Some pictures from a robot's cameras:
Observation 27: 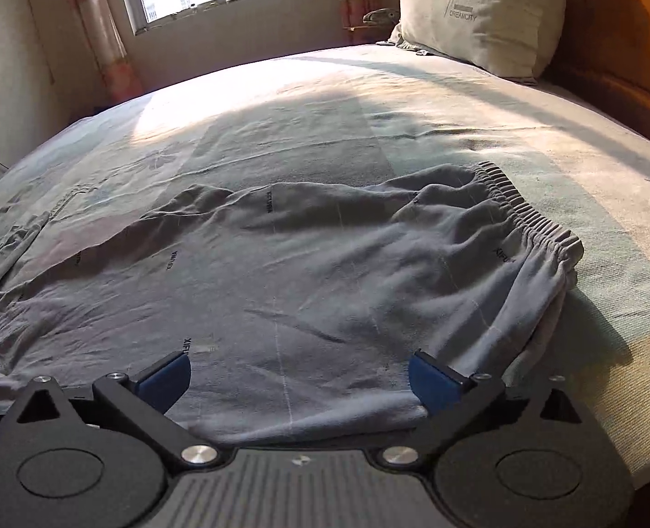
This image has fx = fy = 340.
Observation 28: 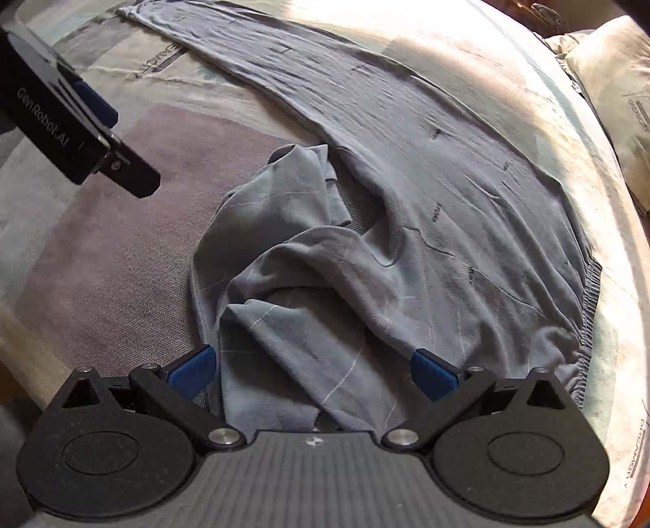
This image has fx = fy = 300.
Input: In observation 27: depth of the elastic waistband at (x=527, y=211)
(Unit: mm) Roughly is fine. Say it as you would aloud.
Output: One hundred eighty-three millimetres.
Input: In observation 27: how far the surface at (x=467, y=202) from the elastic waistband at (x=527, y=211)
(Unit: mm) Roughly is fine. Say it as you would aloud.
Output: Forty-one millimetres.
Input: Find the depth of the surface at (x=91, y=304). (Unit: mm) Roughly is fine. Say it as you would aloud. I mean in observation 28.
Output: One hundred sixty-three millimetres.
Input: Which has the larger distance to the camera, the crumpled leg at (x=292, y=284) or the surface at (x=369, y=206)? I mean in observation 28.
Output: The surface at (x=369, y=206).
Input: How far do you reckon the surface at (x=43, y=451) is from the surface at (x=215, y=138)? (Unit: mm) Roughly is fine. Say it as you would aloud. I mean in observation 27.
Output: Four hundred seventy-one millimetres.
